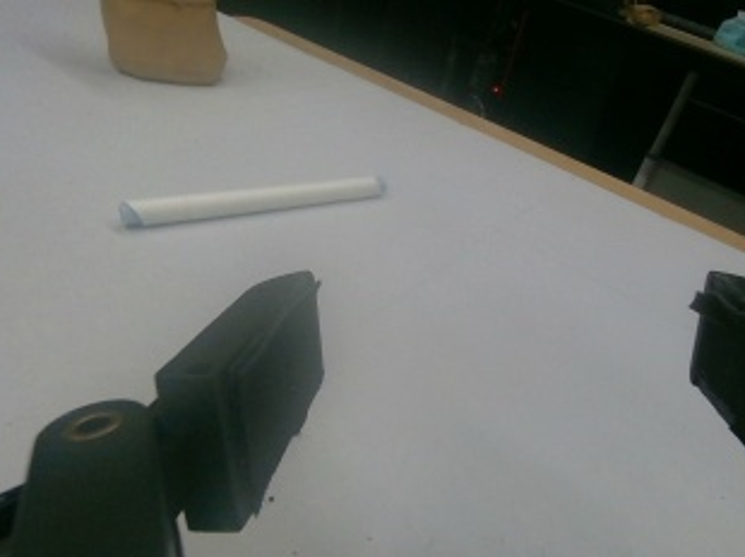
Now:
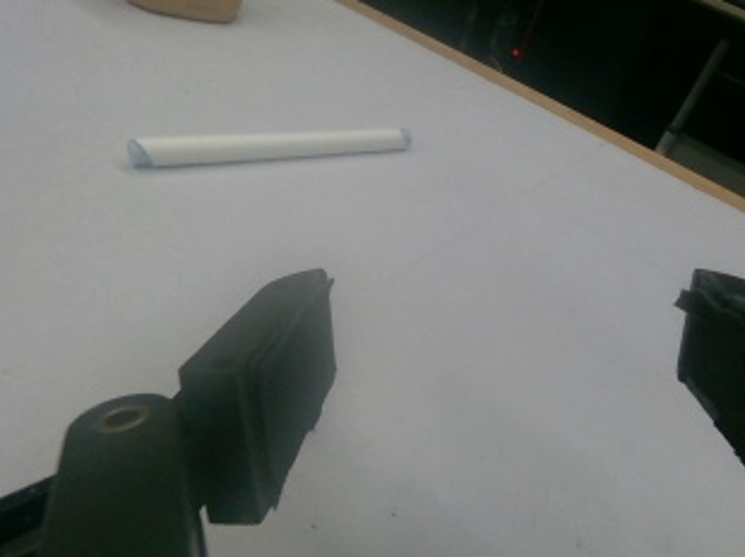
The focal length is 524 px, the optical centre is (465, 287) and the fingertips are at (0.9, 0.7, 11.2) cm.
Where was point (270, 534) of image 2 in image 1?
out of view
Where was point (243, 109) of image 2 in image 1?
[228, 166]
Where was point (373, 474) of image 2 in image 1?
[350, 499]
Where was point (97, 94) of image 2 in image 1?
[90, 161]
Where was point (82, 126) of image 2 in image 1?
[77, 191]
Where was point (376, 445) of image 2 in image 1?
[353, 472]
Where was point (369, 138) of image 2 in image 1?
[346, 187]
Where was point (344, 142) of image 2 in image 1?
[323, 193]
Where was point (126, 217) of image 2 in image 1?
[118, 274]
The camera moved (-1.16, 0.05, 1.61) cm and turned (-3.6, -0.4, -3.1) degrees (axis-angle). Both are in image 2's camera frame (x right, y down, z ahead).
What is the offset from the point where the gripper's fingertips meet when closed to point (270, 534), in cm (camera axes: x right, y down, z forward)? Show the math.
Same point in image 1: out of view, so can't triangulate
Depth by eye ~ 13.4 cm
Right of the camera = (x - centre x) * depth / focal length = (270 - 465) * 13.4 / 524 = -5.0 cm
Down from the camera = (y - centre y) * depth / focal length = (534 - 287) * 13.4 / 524 = 6.3 cm
Offset = (right, down, depth) - fingertips = (-5.0, 6.3, 13.4) - (0.9, 0.7, 11.2) = (-5.9, 5.6, 2.2) cm
Is that point where the fingertips would close? no
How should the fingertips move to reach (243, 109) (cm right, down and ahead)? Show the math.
Same point in image 1: (228, 166)
Lens distortion: small
With the camera's turn undone = (228, 166) rotated by (3.6, 0.4, 3.1) degrees = (236, 118)
Parallax in y = 118 - 109 = 9 px, too small to triangulate
Depth by eye ~ 29.7 cm
Right of the camera = (x - centre x) * depth / focal length = (243 - 465) * 29.7 / 524 = -12.6 cm
Down from the camera = (y - centre y) * depth / focal length = (109 - 287) * 29.7 / 524 = -10.1 cm
Offset = (right, down, depth) - fingertips = (-12.6, -10.1, 29.7) - (0.9, 0.7, 11.2) = (-13.5, -10.8, 18.5) cm
Is that point where the fingertips would close? no
